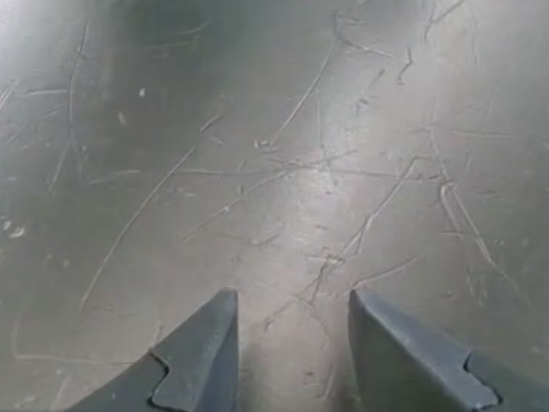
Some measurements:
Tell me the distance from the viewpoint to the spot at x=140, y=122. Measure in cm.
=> 17 centimetres
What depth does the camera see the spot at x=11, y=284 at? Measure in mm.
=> 140 millimetres
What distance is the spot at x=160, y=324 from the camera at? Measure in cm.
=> 13 centimetres
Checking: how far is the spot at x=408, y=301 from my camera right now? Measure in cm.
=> 14 centimetres
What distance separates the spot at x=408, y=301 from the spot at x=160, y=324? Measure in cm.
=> 7 centimetres
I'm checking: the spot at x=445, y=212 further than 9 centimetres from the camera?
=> Yes
